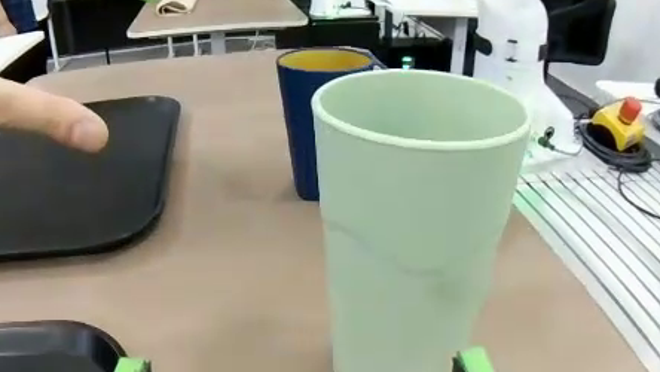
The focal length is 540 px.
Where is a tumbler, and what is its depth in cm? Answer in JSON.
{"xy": [416, 256], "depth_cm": 19.8}
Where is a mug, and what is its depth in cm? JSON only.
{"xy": [299, 134], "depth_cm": 42.9}
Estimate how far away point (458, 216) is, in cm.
18.7
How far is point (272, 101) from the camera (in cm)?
67.9
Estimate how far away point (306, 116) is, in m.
0.41
